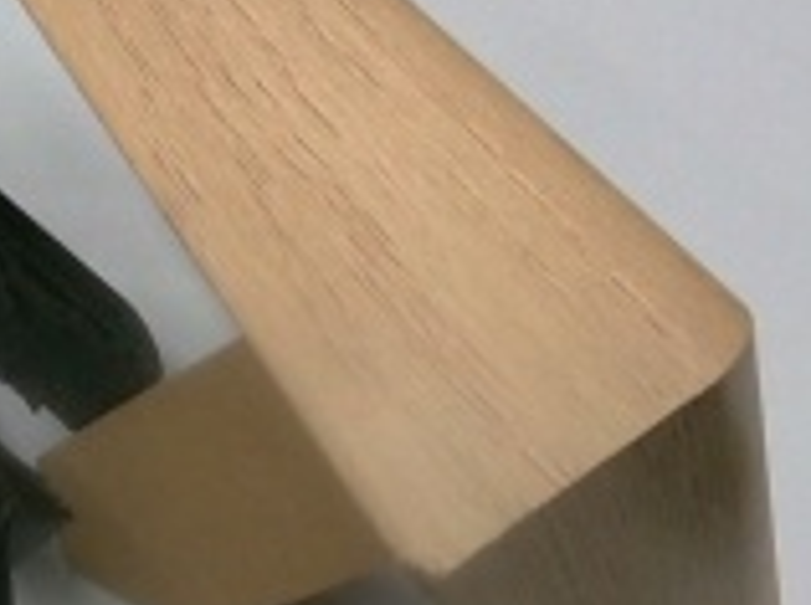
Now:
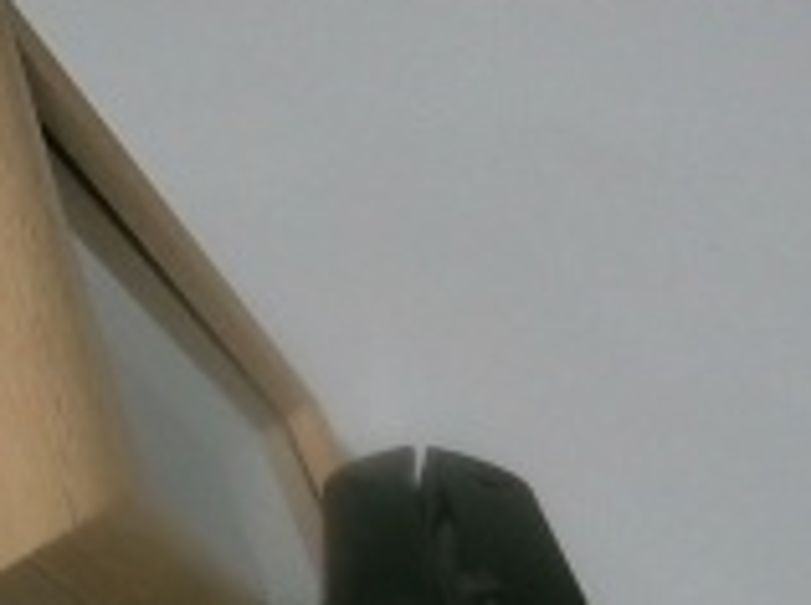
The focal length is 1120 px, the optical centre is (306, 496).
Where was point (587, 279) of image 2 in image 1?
[752, 185]
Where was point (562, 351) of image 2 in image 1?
[723, 256]
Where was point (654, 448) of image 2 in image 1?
out of view
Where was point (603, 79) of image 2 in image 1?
out of view
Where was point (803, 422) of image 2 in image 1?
out of view
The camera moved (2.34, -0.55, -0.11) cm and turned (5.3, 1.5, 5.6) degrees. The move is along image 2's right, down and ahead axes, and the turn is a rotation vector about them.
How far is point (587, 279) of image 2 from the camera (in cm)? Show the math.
Same point in image 1: (752, 185)
Lens distortion: small
Without the rotation = (752, 185) rotated by (-5.3, -1.5, -5.6) degrees = (683, 257)
Disparity in x = 683 - 587 = 96 px
Pixels from centre = 683 - 306 = 377 px
Depth = (focal length * move right - pixels from centre * move ahead) / disparity = (1120 * 2.34 - 377 * (-0.11)) / 96 = (2620.8 - (-41.47)) / 96 = 2662.27 / 96 = 27.7 cm
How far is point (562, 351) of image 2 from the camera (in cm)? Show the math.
Same point in image 1: (723, 256)
Lens distortion: small
Without the rotation = (723, 256) rotated by (-5.3, -1.5, -5.6) degrees = (664, 327)
Disparity in x = 664 - 562 = 102 px
Pixels from centre = 664 - 306 = 358 px
Depth = (focal length * move right - pixels from centre * move ahead) / disparity = (1120 * 2.34 - 358 * (-0.11)) / 102 = (2620.8 - (-39.38)) / 102 = 2660.18 / 102 = 26.1 cm
